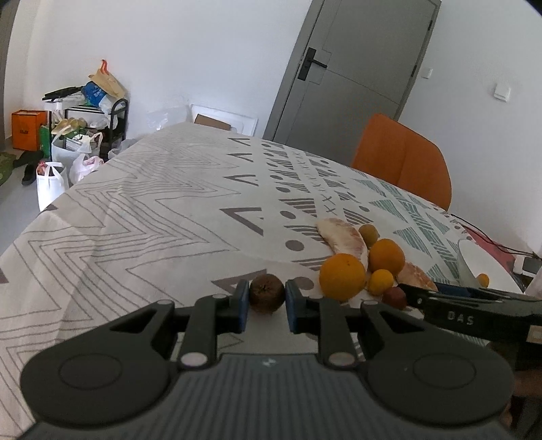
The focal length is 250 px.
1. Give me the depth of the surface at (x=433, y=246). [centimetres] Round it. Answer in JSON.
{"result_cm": 36}
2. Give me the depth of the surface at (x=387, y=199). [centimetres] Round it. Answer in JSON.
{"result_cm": 44}
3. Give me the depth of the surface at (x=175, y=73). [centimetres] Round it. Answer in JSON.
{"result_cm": 137}
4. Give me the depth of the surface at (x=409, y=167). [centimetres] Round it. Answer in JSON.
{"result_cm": 82}
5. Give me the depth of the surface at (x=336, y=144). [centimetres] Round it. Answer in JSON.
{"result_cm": 171}
